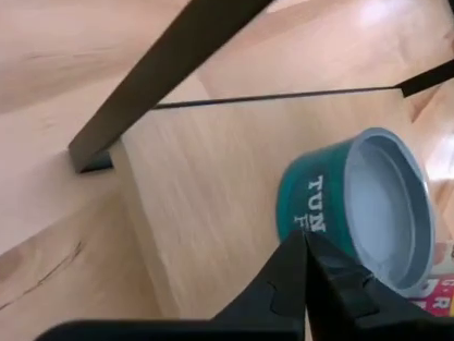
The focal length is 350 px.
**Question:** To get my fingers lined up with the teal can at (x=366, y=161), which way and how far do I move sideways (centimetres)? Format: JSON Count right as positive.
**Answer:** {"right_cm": 2.8}

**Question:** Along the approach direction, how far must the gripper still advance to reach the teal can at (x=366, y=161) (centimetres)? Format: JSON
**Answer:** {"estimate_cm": 4.4}

